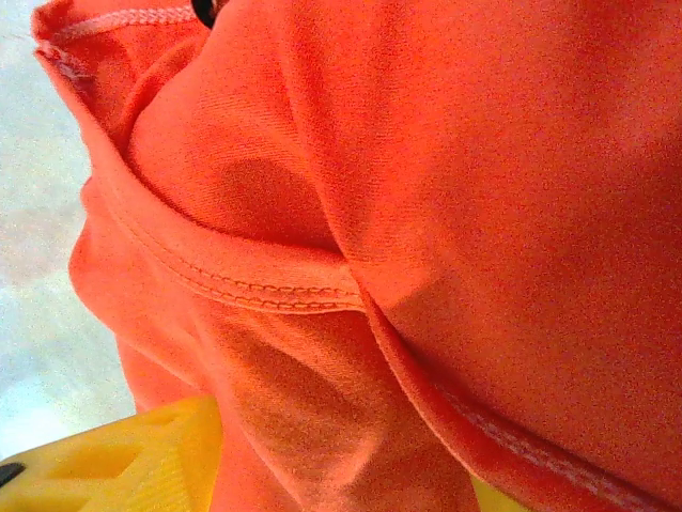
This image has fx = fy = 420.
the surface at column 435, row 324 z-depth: 74 mm
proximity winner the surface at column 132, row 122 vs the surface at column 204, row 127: The surface at column 204, row 127
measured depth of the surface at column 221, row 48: 84 mm
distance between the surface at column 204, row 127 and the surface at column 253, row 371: 52 mm
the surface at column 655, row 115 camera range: 61 mm
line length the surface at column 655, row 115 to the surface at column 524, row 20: 24 mm
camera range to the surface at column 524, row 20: 65 mm
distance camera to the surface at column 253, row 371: 89 mm
